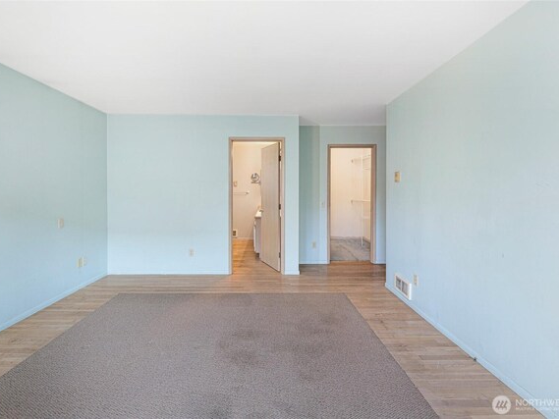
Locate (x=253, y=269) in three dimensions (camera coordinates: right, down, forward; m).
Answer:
(-0.42, 0.98, 4.71)

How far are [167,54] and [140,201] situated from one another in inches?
99.1

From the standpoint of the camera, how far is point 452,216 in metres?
2.51

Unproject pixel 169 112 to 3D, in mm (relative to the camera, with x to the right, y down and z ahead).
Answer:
(-1589, -1400, 4120)

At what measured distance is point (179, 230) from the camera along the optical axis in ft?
14.2

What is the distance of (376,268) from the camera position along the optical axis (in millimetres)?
4889

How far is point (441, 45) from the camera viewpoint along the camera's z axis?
2291mm

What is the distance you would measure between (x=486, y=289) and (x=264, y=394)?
1702 mm

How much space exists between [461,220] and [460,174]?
373mm

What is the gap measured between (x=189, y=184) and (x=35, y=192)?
1833 mm

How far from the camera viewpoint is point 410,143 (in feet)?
10.6

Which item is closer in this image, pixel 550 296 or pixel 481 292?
pixel 550 296

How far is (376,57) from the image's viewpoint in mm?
2471

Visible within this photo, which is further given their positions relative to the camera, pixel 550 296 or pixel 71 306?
pixel 71 306

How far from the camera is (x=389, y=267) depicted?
3.80m

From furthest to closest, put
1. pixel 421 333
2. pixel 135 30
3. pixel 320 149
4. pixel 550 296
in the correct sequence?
pixel 320 149 > pixel 421 333 > pixel 135 30 > pixel 550 296

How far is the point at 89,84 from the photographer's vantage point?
119 inches

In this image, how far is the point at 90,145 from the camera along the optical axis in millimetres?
3806

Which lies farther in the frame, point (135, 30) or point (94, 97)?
point (94, 97)

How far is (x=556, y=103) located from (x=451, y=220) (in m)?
1.12

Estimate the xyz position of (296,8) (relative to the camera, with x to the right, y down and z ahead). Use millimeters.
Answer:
(100, -1235, 1785)

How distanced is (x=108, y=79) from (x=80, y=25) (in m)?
1.02

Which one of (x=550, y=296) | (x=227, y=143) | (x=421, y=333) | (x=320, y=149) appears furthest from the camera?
(x=320, y=149)
